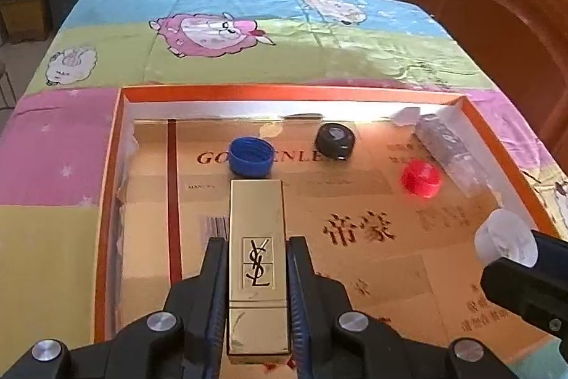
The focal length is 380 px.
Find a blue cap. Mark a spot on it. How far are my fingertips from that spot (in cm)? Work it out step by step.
Where the fingertips would meet: pixel (258, 249), depth ≈ 13.1 cm
Blue cap: pixel (250, 155), depth ≈ 25.2 cm
Ahead = object depth - fingertip depth = 25.2 - 13.1 = 12.1 cm
Right of the fingertips ≈ -0.6 cm
Down from the fingertips ≈ -3.2 cm
Total distance = sqrt(ahead^2 + right^2 + down^2) = sqrt(12.1^2 + (-0.6)^2 + (-3.2)^2) = 12.5 cm
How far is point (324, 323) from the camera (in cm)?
8.1
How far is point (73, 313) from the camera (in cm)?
17.0
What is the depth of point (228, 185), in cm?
24.1
